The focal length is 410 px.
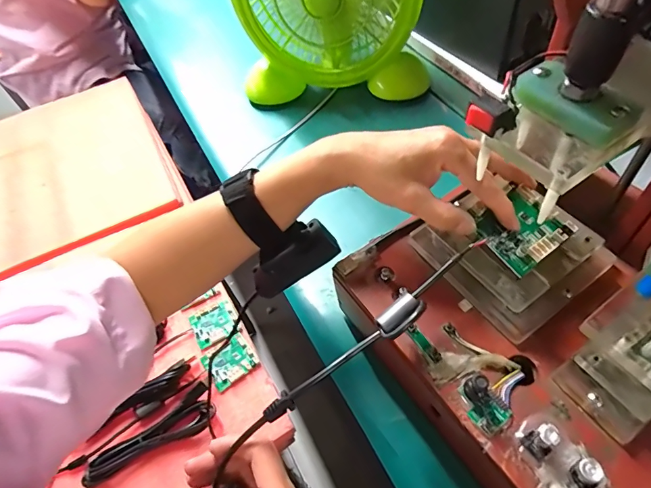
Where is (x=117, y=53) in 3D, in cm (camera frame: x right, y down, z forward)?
(-54.1, -50.0, 112.1)

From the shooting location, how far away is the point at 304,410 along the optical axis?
1.092 metres

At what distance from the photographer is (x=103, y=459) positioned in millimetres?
480

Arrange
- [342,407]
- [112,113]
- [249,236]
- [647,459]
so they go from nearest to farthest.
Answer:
[647,459], [249,236], [112,113], [342,407]

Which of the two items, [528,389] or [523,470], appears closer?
[523,470]

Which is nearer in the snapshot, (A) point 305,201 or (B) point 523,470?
(B) point 523,470

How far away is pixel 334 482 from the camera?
3.320 feet

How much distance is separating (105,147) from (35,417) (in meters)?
0.864

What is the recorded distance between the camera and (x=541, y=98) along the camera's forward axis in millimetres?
214

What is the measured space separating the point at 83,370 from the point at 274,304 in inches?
39.96

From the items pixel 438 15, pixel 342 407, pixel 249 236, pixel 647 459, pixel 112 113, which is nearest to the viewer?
pixel 647 459

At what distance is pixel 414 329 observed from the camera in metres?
0.277

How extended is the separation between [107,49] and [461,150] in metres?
1.156

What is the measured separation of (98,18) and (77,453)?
1022 millimetres

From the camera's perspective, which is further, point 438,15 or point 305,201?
point 438,15

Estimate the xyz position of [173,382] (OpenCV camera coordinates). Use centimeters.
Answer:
(-19.0, 17.5, 53.4)

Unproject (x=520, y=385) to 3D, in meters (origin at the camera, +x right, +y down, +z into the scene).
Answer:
(0.123, 0.090, 0.251)

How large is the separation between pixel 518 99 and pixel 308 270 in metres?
0.191

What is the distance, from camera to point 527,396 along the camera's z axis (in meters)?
0.247

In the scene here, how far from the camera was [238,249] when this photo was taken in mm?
309

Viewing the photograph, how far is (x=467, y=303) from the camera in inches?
11.38

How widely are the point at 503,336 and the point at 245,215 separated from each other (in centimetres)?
19.6

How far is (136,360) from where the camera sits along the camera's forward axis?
0.967 feet
